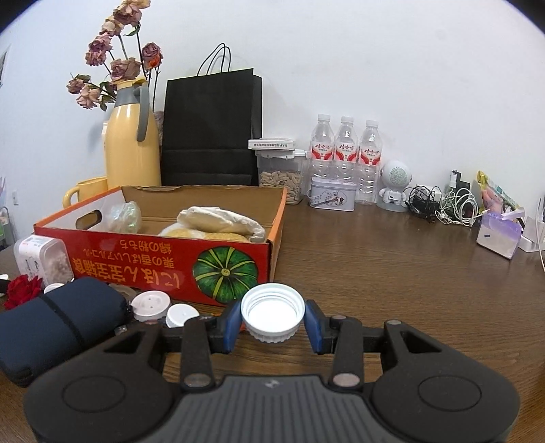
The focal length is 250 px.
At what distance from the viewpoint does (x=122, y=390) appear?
45mm

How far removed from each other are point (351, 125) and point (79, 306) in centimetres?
66.3

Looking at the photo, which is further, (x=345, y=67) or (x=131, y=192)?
(x=345, y=67)

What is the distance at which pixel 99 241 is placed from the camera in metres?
0.215

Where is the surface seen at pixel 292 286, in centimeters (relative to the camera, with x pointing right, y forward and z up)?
(2.0, 27.5, -4.4)

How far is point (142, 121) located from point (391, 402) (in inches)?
22.42

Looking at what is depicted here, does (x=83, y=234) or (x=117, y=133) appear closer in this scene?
(x=83, y=234)

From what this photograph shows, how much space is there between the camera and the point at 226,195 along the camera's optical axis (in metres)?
0.417

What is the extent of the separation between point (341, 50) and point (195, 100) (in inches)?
16.25

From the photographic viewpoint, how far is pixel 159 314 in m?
0.204

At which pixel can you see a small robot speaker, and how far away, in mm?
(395, 187), 592 mm

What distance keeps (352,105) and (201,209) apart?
55.1 cm

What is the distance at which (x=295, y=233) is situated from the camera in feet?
1.376

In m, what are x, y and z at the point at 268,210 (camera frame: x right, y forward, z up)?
(-0.007, 0.420, 0.059)

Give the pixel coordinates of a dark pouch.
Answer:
(58, 324)

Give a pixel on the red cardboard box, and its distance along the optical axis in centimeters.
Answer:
[164,266], 21.9 centimeters

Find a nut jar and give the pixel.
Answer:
(281, 177)

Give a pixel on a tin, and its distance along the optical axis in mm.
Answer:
(332, 195), 552 mm

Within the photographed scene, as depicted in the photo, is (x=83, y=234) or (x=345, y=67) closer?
(x=83, y=234)

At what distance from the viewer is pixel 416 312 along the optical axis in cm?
23.1

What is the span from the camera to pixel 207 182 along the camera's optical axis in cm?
60.8

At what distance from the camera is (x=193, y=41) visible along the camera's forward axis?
1.803 feet
